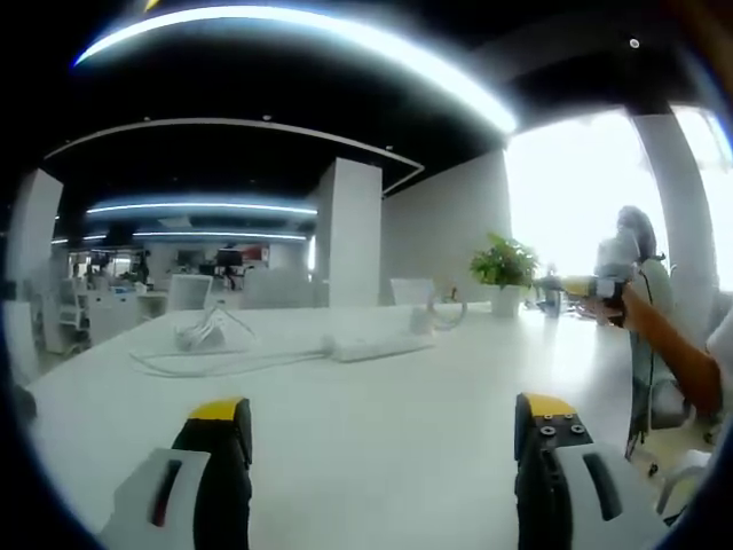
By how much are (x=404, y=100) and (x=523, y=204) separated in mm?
1599

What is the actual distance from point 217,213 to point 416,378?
5145 millimetres

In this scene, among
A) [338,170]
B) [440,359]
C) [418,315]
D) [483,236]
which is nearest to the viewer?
[440,359]

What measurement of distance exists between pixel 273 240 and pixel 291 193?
1119mm

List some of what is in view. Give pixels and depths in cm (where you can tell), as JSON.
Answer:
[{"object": "orange sleeve", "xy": [670, 350]}, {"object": "white table", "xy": [378, 424], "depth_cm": 18.3}, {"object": "potted plant", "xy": [502, 269], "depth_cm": 92.3}, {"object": "loose white cable", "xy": [206, 355]}, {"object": "small white charger", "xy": [201, 332], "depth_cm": 34.4}, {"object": "white power strip", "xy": [378, 346], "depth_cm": 37.4}]

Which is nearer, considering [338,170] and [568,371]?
[568,371]

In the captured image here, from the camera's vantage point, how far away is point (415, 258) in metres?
3.573

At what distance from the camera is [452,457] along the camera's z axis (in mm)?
133

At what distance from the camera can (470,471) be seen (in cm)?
11.5

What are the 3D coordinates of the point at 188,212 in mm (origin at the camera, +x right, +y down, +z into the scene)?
(-3777, -1533, 3600)

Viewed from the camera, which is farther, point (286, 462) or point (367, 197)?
point (367, 197)

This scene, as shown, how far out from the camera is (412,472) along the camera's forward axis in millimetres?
121

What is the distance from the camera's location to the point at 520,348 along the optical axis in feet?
1.313

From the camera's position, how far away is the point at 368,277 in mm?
3311

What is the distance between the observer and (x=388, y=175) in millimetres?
3492

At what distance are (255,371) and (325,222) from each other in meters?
3.122

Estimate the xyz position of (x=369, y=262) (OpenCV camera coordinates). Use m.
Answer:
(-0.101, -0.355, 3.305)

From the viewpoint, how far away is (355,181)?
122.27 inches
